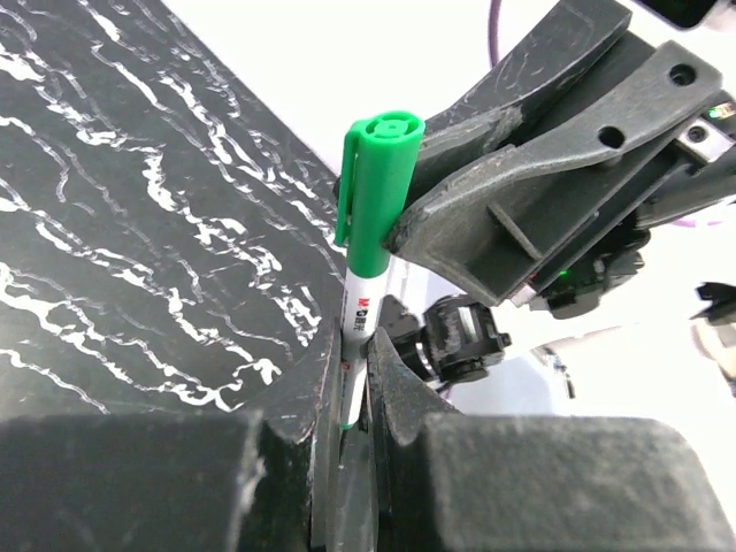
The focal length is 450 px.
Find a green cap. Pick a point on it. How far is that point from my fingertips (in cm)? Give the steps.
Where the fingertips would meet: pixel (354, 336), depth ~ 14.9 cm
Green cap: pixel (384, 143), depth ~ 8.7 cm
Forward = object depth - fingertip depth = 8.7 - 14.9 = -6.2 cm
Right of the fingertips ~ 0.7 cm
Down from the fingertips ~ -4.5 cm
Total distance = sqrt(forward**2 + right**2 + down**2) = sqrt((-6.2)**2 + 0.7**2 + (-4.5)**2) = 7.7 cm
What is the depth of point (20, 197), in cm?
31.7
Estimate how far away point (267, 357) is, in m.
0.419
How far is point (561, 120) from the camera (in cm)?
15.1
